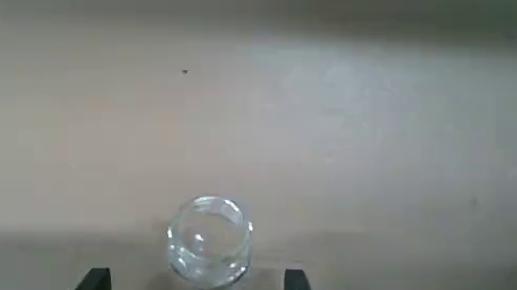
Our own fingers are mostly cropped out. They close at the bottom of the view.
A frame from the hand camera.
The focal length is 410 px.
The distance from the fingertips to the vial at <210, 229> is 5 centimeters.
